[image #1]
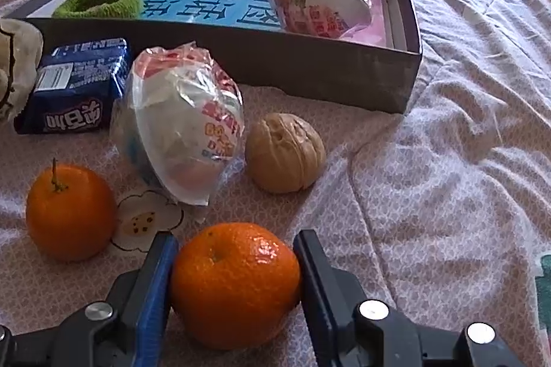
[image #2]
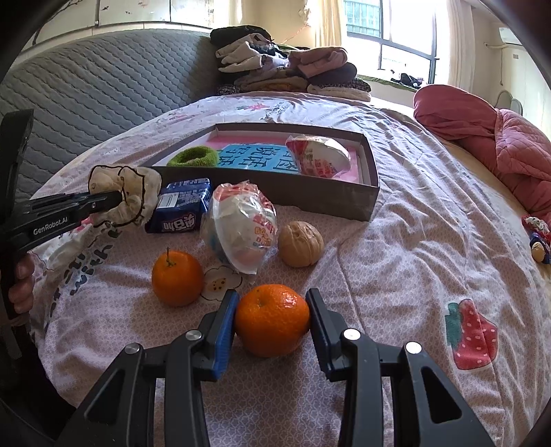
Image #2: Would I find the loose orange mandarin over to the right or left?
left

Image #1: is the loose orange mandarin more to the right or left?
left

